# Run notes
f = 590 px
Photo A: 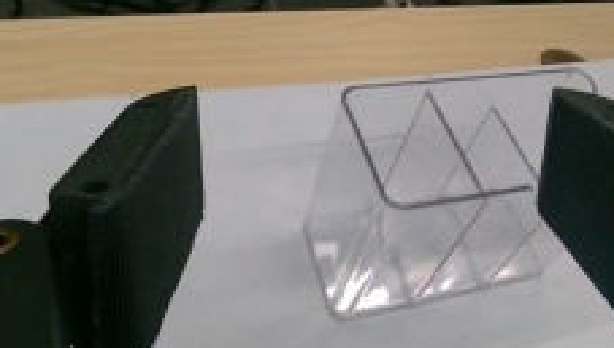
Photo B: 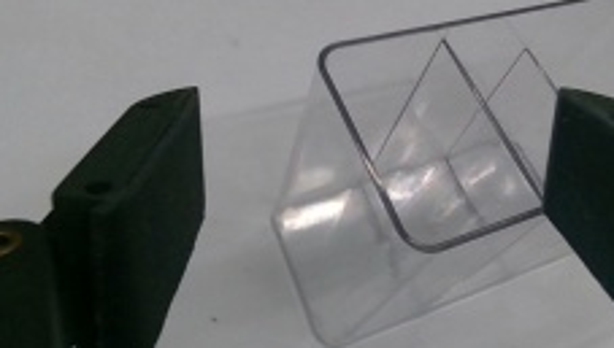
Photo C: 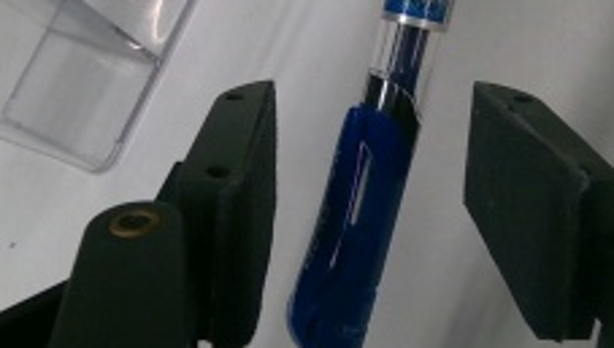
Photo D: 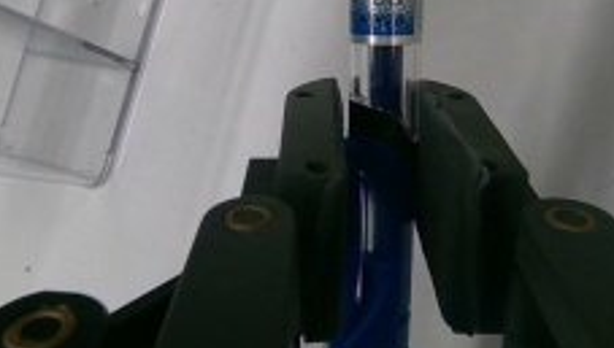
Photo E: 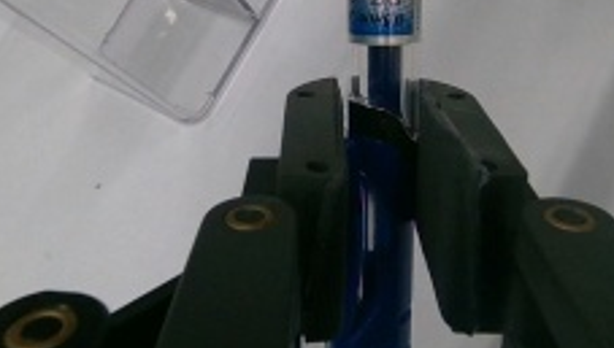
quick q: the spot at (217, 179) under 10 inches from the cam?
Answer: yes
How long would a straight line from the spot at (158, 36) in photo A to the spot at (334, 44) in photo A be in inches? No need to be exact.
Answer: Around 5 inches, point to point.
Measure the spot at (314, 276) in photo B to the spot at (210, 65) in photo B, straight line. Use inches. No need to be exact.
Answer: That's roughly 4 inches.
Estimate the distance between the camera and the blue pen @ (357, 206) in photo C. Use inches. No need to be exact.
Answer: It's roughly 4 inches from the lens.
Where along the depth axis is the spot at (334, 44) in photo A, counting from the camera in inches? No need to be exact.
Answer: 17 inches from the camera.
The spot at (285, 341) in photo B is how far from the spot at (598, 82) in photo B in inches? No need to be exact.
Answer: Looks like 6 inches.
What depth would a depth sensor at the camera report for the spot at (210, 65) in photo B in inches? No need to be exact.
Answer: It's about 11 inches away.
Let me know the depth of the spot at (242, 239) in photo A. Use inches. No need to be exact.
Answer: Somewhere near 12 inches.
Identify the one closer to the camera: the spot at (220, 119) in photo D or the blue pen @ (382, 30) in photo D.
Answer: That would be the blue pen @ (382, 30) in photo D.
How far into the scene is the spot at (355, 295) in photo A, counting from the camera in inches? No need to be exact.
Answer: I'd estimate 11 inches.
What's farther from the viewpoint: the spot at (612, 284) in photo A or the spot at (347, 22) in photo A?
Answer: The spot at (347, 22) in photo A, I'd say.
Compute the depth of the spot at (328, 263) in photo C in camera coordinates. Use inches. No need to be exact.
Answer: I'd say 4 inches.
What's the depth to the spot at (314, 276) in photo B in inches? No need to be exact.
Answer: The camera is 9 inches from the spot at (314, 276) in photo B.
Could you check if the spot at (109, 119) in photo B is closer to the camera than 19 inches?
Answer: yes
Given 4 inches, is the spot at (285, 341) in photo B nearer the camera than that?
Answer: no
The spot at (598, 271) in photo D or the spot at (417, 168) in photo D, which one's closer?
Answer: Going with the spot at (598, 271) in photo D.
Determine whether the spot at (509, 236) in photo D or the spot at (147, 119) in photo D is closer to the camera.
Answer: Going with the spot at (509, 236) in photo D.
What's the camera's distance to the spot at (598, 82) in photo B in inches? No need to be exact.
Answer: Estimated at 8 inches.
